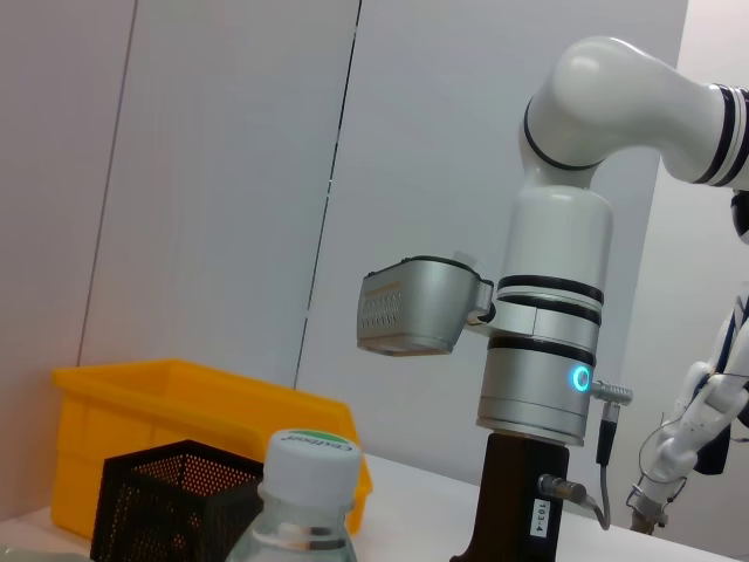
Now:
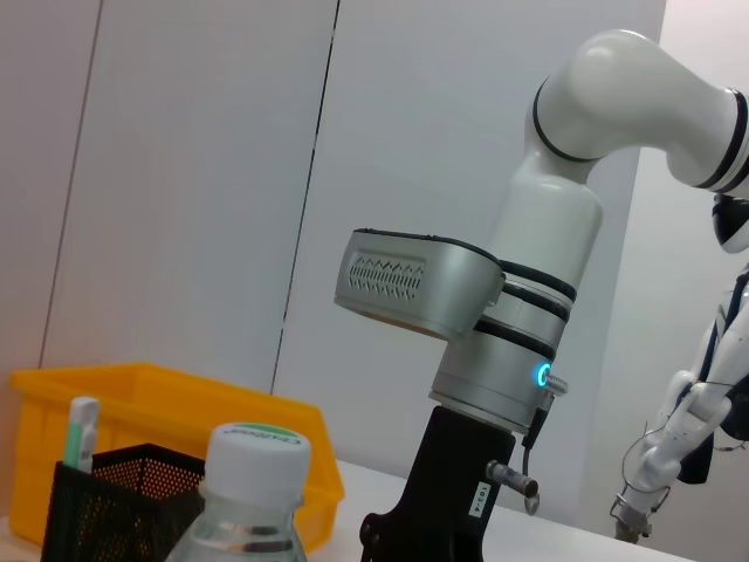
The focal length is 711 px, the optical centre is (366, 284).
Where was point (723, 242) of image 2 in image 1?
[742, 234]
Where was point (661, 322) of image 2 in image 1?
[679, 313]
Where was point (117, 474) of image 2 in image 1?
[160, 470]
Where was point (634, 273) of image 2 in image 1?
[652, 264]
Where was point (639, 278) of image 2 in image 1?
[656, 268]
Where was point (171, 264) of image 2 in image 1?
[200, 262]
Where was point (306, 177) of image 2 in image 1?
[328, 174]
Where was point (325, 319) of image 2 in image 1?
[348, 313]
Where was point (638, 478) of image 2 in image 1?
[655, 468]
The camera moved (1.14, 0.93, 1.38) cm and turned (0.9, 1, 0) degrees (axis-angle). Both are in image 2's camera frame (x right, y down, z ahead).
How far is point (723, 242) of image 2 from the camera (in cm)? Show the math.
Same point in image 1: (742, 234)
Lens distortion: small
With the camera's turn undone = (742, 234) rotated by (-0.9, -1, 0) degrees = (726, 246)
Shift in y = 246 - 242 = 4 px, too small to triangulate
Estimated depth ~ 194.6 cm
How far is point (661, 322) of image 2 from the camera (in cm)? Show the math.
Same point in image 1: (679, 313)
Lens distortion: small
With the camera's turn undone = (679, 313) rotated by (-0.9, -1, 0) degrees = (665, 324)
Shift in x = 665 - 661 = 4 px, too small to triangulate
Estimated depth ~ 239.2 cm
